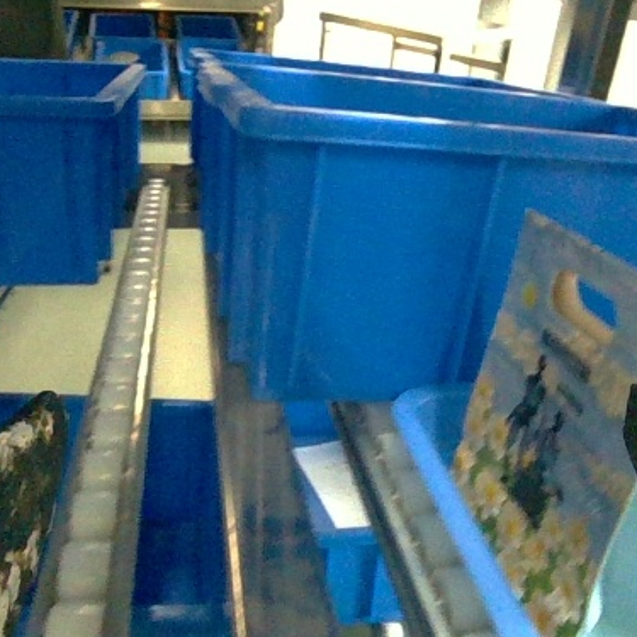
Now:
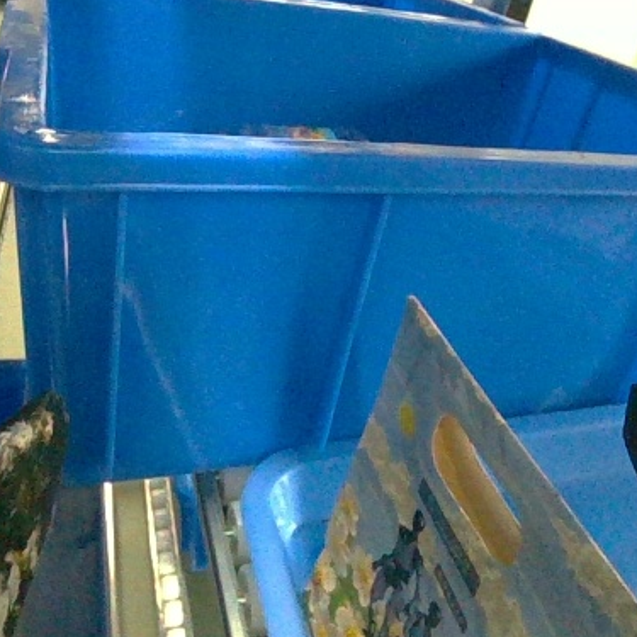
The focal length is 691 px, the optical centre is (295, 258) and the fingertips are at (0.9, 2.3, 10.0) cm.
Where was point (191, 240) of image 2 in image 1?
[365, 187]
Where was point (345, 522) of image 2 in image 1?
[481, 402]
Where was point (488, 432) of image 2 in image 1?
[590, 263]
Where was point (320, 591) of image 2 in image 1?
[461, 471]
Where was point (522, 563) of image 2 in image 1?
[620, 334]
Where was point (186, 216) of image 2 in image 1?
[363, 167]
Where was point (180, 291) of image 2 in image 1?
[355, 233]
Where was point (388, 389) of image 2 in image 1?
[512, 283]
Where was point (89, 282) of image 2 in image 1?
[293, 216]
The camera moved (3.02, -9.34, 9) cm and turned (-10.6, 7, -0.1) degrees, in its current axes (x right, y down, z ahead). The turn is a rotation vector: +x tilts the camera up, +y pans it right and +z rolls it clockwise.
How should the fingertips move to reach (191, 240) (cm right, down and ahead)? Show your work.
In image 1: (365, 187)
Lens distortion: small
Without the rotation = (365, 187) rotated by (10.6, -7, 0.1) degrees = (281, 54)
Shift in y = 54 - 240 = -186 px
Pixels from centre = 54 - 258 = -204 px
Depth = (focal length * move down - pixels from centre * move ahead) / shift = (691 * (-9.34) - (-204) * 9) / (-186) = (-6453.94 - (-1836)) / (-186) = -4617.94 / (-186) = 24.8 cm
Right of the camera = (x - centre x) * depth / focal length = (191 - 295) * 24.8 / 691 = -3.7 cm
Down from the camera = (y - centre y) * depth / focal length = (240 - 258) * 24.8 / 691 = -0.6 cm
From the fingertips = (right, down, depth) - fingertips = (-3.7, -0.6, 24.8) - (0.9, 2.3, 10.0) = (-4.6, -2.9, 14.8) cm
Between the fingers? no
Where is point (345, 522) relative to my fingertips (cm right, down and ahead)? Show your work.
In image 1: (481, 402)
Lens distortion: small
Without the rotation = (481, 402) rotated by (10.6, -7, 0.1) degrees = (390, 270)
Shift in y = 270 - 522 = -252 px
Pixels from centre = 270 - 258 = 12 px
Depth = (focal length * move down - pixels from centre * move ahead) / shift = (691 * (-9.34) - 12 * 9) / (-252) = (-6453.94 - 108) / (-252) = -6561.94 / (-252) = 26.0 cm
Right of the camera = (x - centre x) * depth / focal length = (345 - 295) * 26.0 / 691 = 1.9 cm
Down from the camera = (y - centre y) * depth / focal length = (522 - 258) * 26.0 / 691 = 9.9 cm
From the fingertips = (right, down, depth) - fingertips = (1.9, 9.9, 26.0) - (0.9, 2.3, 10.0) = (1.0, 7.6, 16.0) cm
Between the fingers? no
